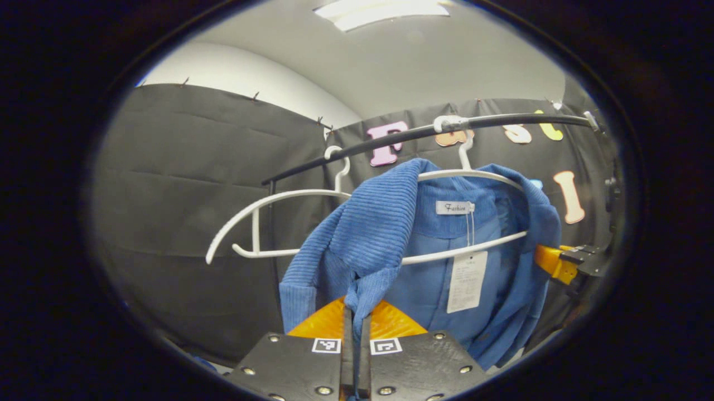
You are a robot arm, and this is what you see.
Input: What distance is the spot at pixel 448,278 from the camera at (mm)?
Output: 189 millimetres
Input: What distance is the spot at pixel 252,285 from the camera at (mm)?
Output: 765 millimetres
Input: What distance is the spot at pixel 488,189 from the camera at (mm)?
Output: 204 millimetres
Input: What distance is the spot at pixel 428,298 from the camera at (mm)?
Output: 189 millimetres
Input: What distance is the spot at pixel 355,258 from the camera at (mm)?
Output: 131 millimetres
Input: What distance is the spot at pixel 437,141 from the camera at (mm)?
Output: 916 millimetres
